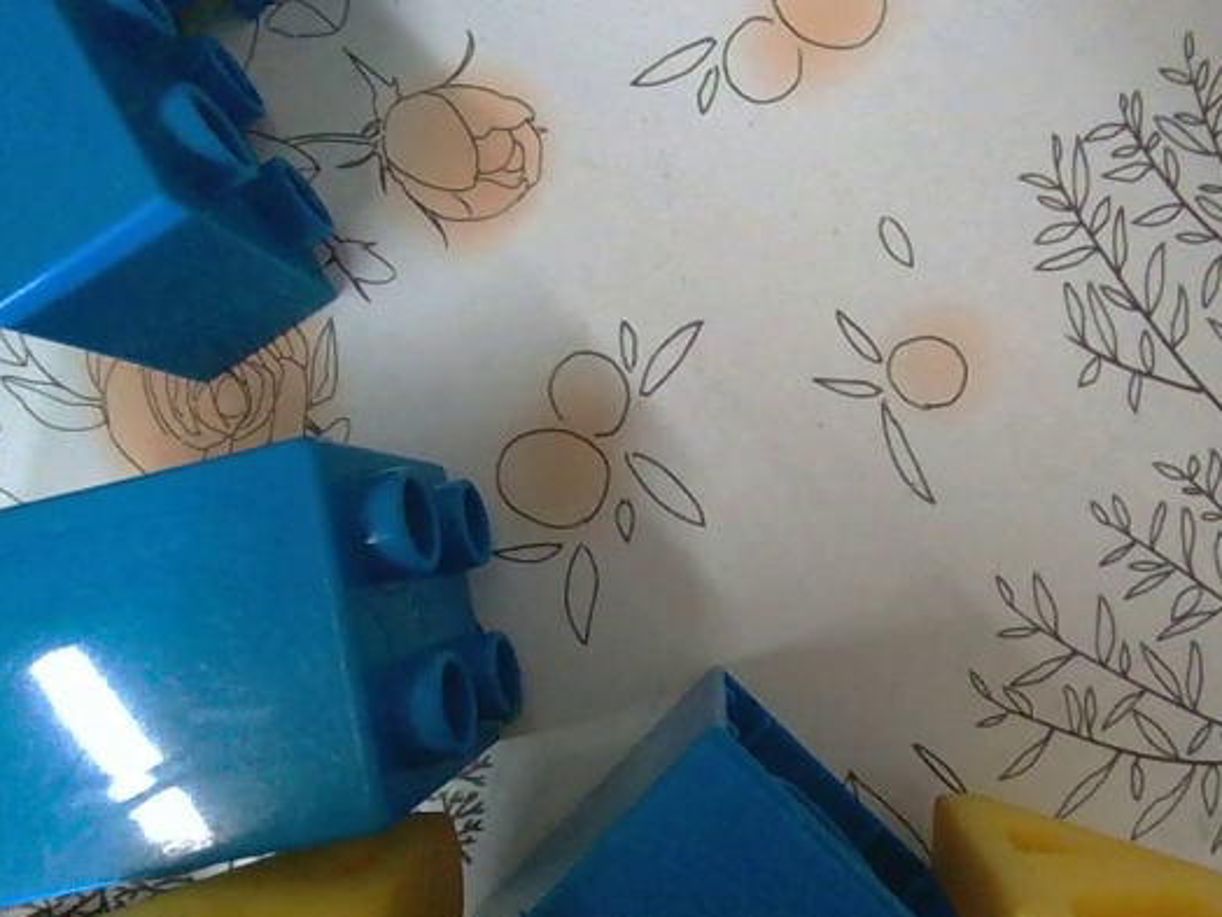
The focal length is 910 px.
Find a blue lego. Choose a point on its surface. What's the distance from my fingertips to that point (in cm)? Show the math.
Where the fingertips would meet: pixel (685, 850), depth ~ 9.3 cm
Blue lego: pixel (229, 656), depth ~ 7.1 cm
Forward = object depth - fingertip depth = 7.1 - 9.3 = -2.2 cm
Right of the fingertips ~ -3.6 cm
Down from the fingertips ~ -2.4 cm
Distance = sqrt(forward**2 + right**2 + down**2) = sqrt((-2.2)**2 + (-3.6)**2 + (-2.4)**2) = 4.9 cm
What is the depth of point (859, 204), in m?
0.100
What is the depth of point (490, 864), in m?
0.101
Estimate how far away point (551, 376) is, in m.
0.102
